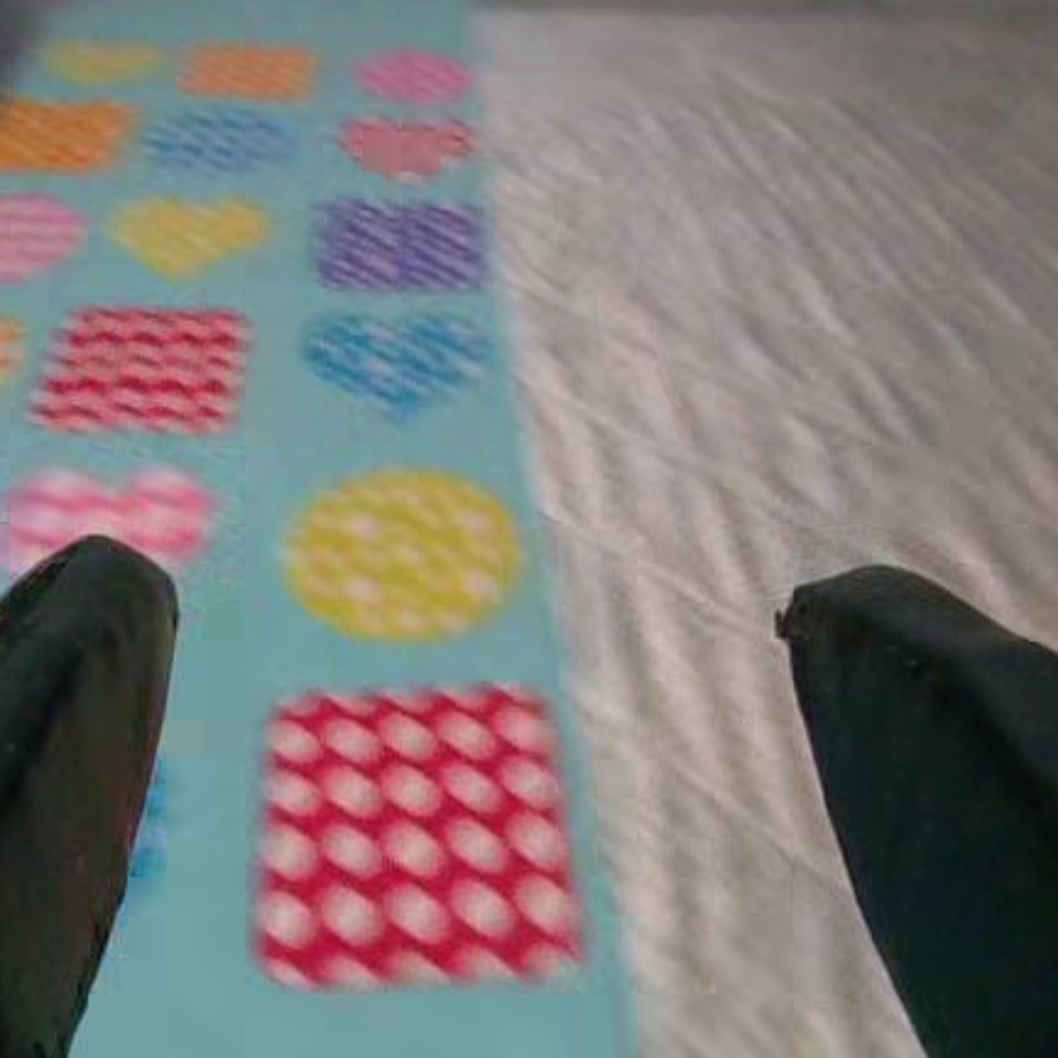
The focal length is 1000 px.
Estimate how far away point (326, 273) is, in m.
0.770
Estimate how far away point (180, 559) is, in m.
0.560
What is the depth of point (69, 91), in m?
0.972
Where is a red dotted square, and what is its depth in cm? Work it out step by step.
Location: (415, 843)
Edges: (260, 845), (566, 830)
Size in pixels = √((566 - 260)² + (845 - 830)²) = 306 px
True size ≈ 13.6 cm
Distance = focal length × true size / size in pixels = 1000 × 13.6 / 306 = 44.4 cm
